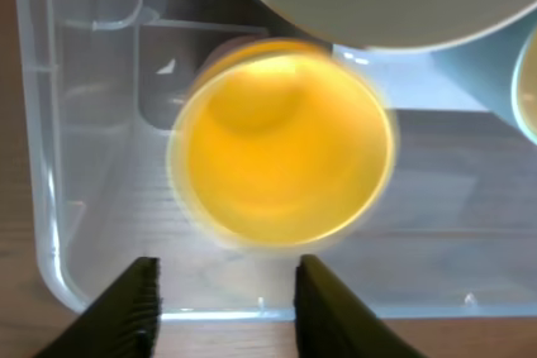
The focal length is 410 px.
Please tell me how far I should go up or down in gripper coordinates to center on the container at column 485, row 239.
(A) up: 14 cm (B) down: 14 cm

(B)

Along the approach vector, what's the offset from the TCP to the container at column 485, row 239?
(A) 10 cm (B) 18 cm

(B)

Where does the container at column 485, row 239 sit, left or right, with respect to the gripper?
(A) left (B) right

(B)

